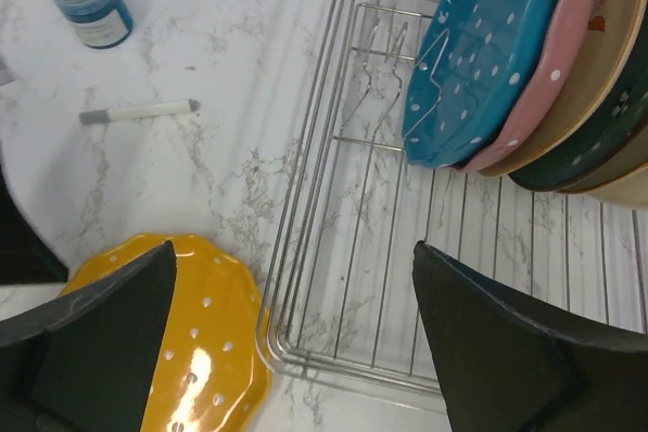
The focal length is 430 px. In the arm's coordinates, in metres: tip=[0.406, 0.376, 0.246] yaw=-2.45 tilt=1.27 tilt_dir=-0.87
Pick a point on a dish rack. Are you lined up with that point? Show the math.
Dish rack: pixel (342, 327)
Where the gripper would land if lowered straight down: (304, 328)
Gap right in the picture ≈ 0.033 m
Gap up in the picture ≈ 0.000 m
Picture right, in the arm's axes = (cos(yaw), sin(yaw)) = (cos(-2.45), sin(-2.45)) = (-0.770, -0.638)
Picture up, in the arm's axes = (-sin(yaw), cos(yaw)) = (0.638, -0.770)
Move = gap right * picture right + gap up * picture up = 0.033 * (-0.770, -0.638) + 0.000 * (0.638, -0.770) = (-0.025, -0.021) m
Goal = tip + move = (0.406, 0.376) + (-0.025, -0.021) = (0.381, 0.355) m
Length of the move = sqrt((-0.025)^2 + (-0.021)^2) = 0.033 m
Lined up (within 0.02 m)? 0.033 >= 0.02, so no
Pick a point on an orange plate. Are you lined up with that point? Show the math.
Orange plate: pixel (212, 379)
Where the gripper would land if lowered straight down: (304, 328)
Gap right in the picture ≈ -0.074 m
Gap up in the picture ≈ -0.040 m
Picture right, in the arm's axes = (cos(yaw), sin(yaw)) = (cos(-2.45), sin(-2.45)) = (-0.770, -0.638)
Picture up, in the arm's axes = (-sin(yaw), cos(yaw)) = (0.638, -0.770)
Move = gap right * picture right + gap up * picture up = -0.074 * (-0.770, -0.638) + (-0.040) * (0.638, -0.770) = (0.031, 0.078) m
Goal = tip + move = (0.406, 0.376) + (0.031, 0.078) = (0.437, 0.454) m
Length of the move = sqrt(0.031^2 + 0.078^2) = 0.084 m
Lined up (within 0.02 m)? 0.084 >= 0.02, so no
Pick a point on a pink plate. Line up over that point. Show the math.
Pink plate: pixel (564, 36)
Where the gripper would land if lowered straight down: (304, 328)
Gap right in the picture ≈ 0.157 m
Gap up in the picture ≈ 0.141 m
Picture right, in the arm's axes = (cos(yaw), sin(yaw)) = (cos(-2.45), sin(-2.45)) = (-0.770, -0.638)
Picture up, in the arm's axes = (-sin(yaw), cos(yaw)) = (0.638, -0.770)
Move = gap right * picture right + gap up * picture up = 0.157 * (-0.770, -0.638) + 0.141 * (0.638, -0.770) = (-0.031, -0.209) m
Goal = tip + move = (0.406, 0.376) + (-0.031, -0.209) = (0.375, 0.167) m
Length of the move = sqrt((-0.031)^2 + (-0.209)^2) = 0.211 m
Already lined up (within 0.02 m)? 0.211 >= 0.02, so no
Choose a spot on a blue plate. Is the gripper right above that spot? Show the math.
Blue plate: pixel (478, 9)
Where the gripper would land if lowered straight down: (304, 328)
Gap right in the picture ≈ 0.146 m
Gap up in the picture ≈ 0.233 m
Picture right, in the arm's axes = (cos(yaw), sin(yaw)) = (cos(-2.45), sin(-2.45)) = (-0.770, -0.638)
Picture up, in the arm's axes = (-sin(yaw), cos(yaw)) = (0.638, -0.770)
Move = gap right * picture right + gap up * picture up = 0.146 * (-0.770, -0.638) + 0.233 * (0.638, -0.770) = (0.036, -0.273) m
Goal = tip + move = (0.406, 0.376) + (0.036, -0.273) = (0.442, 0.103) m
Length of the move = sqrt(0.036^2 + (-0.273)^2) = 0.275 m
Lined up (within 0.02 m)? 0.275 >= 0.02, so no
